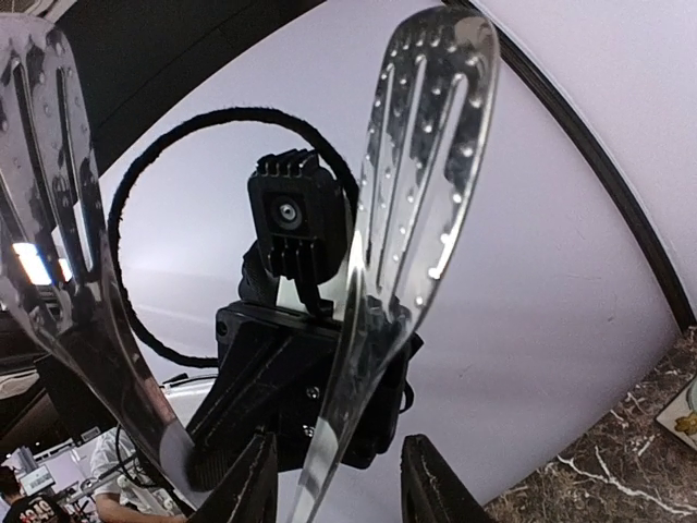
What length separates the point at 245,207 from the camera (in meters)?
0.631

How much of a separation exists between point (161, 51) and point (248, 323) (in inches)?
116.07

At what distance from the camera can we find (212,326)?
631 mm

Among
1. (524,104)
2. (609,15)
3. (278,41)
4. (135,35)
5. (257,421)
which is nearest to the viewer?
(257,421)

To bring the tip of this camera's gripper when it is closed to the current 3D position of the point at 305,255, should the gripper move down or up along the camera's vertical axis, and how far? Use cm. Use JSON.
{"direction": "up", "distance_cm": 5.5}

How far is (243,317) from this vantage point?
0.174m

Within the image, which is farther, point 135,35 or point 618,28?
point 135,35

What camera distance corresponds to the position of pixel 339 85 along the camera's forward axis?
0.614m

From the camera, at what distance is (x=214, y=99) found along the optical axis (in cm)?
64.4

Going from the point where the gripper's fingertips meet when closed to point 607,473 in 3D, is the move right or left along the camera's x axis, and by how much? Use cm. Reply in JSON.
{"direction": "right", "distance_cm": 37.2}

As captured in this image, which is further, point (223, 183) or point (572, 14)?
point (223, 183)

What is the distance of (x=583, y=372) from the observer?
1.764 ft

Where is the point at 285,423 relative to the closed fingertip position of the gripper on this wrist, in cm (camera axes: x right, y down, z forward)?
(-2.3, 1.8, 5.9)

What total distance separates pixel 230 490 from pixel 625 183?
724mm

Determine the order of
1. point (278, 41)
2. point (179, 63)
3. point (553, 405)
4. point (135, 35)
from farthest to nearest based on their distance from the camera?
point (179, 63), point (135, 35), point (278, 41), point (553, 405)

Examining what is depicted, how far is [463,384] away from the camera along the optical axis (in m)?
0.569

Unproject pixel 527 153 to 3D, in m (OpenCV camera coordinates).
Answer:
(0.329, -0.191, 0.575)

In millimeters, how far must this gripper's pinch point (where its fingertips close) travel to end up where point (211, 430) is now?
54

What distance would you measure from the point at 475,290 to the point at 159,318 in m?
0.567

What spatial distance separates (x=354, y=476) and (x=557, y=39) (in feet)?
2.667

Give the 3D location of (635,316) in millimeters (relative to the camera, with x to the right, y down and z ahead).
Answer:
(542, 98, 528)

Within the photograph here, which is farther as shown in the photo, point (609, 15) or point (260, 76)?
point (260, 76)

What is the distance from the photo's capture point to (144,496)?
72.4 centimetres

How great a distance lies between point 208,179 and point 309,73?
26.7 centimetres

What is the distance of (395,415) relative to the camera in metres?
0.177

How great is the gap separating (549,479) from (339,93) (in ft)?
2.401

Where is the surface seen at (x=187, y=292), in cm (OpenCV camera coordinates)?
(-27.3, 5.4, 64.0)
